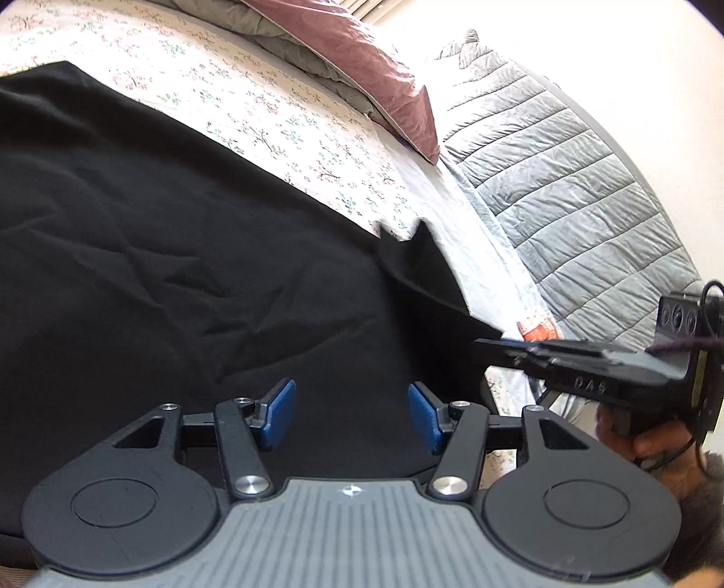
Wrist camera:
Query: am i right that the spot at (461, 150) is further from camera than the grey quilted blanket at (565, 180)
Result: Yep
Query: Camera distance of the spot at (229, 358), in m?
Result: Around 0.158 metres.
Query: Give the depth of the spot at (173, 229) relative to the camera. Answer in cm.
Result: The camera is 16.7 centimetres from the spot at (173, 229).
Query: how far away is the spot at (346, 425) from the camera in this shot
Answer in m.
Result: The depth is 0.188 metres.
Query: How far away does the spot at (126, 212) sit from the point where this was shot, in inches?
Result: Estimated at 5.8 inches.
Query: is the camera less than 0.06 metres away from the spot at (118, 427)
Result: Nope
